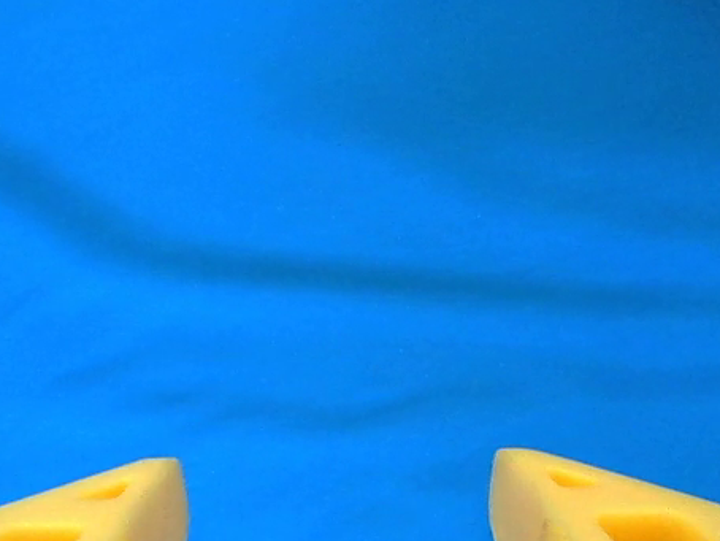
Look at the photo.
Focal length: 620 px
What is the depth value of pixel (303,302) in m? 0.210 metres
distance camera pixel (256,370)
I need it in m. 0.215 metres
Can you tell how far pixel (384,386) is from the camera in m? 0.207 metres
